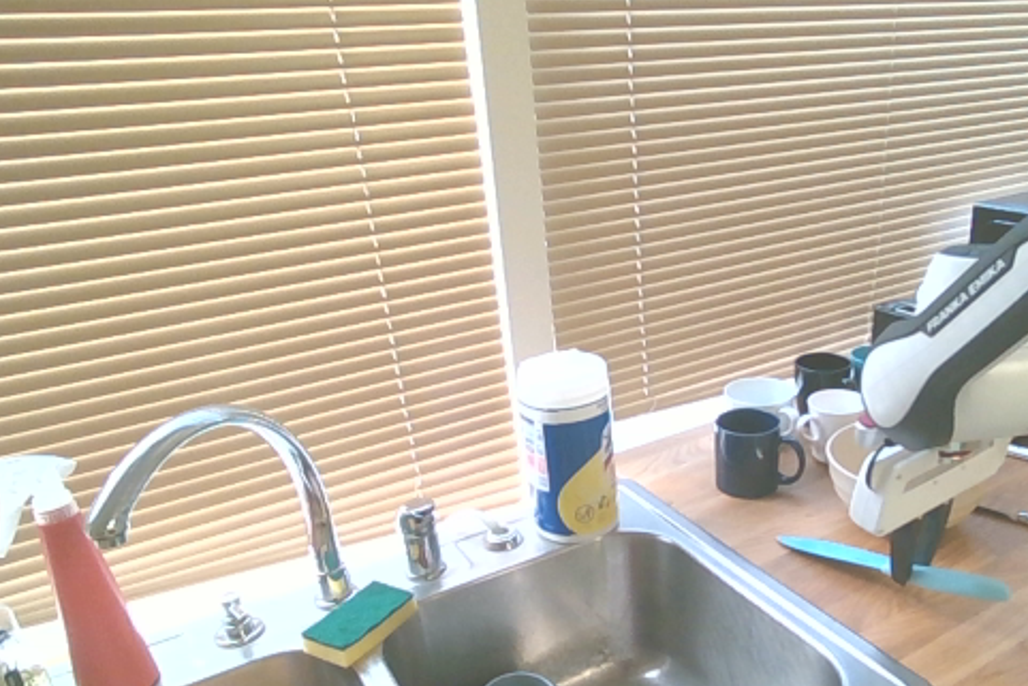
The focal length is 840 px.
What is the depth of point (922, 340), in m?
0.602
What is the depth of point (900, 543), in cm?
84.3
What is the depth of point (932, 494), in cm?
79.9
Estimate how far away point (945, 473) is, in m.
0.798
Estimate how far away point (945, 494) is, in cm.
81.3
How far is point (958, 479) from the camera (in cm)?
81.7
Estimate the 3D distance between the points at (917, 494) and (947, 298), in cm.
26.2
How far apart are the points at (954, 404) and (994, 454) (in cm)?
27.5
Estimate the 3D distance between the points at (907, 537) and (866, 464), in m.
0.134
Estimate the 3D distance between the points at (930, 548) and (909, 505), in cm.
10.2
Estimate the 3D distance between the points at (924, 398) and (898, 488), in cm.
17.4
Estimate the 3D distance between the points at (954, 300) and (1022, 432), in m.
0.149
